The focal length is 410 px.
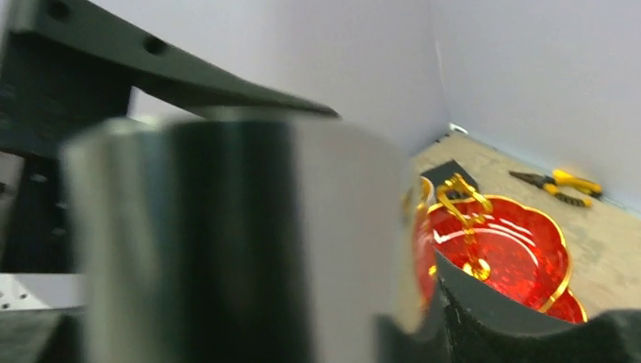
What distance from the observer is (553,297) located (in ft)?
1.004

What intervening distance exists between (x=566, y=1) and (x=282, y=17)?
1.501ft

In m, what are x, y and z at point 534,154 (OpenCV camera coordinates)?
(0.430, -0.055, 0.792)

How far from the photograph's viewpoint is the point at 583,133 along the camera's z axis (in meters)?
0.666

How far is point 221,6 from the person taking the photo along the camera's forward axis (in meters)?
0.689

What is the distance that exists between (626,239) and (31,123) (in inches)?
28.34

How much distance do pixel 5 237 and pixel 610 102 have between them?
2.398 feet

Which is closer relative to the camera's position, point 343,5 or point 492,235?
point 492,235

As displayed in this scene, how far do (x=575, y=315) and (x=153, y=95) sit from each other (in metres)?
0.414

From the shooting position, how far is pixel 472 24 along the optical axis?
2.577ft

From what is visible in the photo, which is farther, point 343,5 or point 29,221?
point 343,5

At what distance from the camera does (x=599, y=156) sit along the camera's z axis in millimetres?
657

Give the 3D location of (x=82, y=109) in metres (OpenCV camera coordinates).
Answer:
(-0.094, -0.028, 0.170)

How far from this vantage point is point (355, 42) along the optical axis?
81.6 cm

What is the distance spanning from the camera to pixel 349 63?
2.706 feet

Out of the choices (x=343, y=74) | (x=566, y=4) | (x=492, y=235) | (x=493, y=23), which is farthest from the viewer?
(x=343, y=74)

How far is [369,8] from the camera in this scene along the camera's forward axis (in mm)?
802

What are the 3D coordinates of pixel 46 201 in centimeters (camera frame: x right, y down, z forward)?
(-10.6, 0.8, 16.6)

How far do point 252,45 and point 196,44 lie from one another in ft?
0.306

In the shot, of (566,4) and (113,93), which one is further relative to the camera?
(566,4)

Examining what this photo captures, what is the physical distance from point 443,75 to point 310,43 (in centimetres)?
34.4

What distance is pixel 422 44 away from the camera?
885 mm

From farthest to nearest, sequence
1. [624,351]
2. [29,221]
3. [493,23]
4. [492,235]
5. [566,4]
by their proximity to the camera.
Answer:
[493,23]
[566,4]
[492,235]
[29,221]
[624,351]
